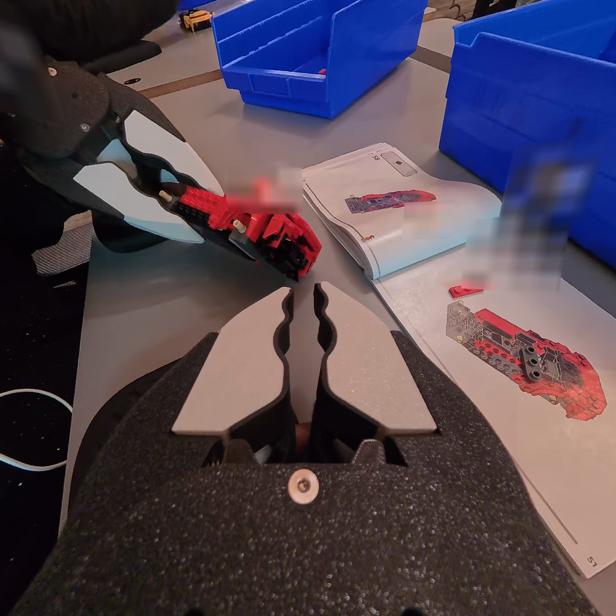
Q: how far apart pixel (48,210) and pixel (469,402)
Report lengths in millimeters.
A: 381 millimeters.
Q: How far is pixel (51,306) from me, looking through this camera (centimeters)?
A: 23.4 centimeters.
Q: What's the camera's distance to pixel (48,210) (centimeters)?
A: 26.0 centimeters.
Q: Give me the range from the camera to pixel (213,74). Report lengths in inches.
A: 20.6 inches.
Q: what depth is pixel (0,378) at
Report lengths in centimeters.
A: 17.7 centimeters.
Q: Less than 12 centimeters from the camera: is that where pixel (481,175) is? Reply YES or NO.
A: NO.
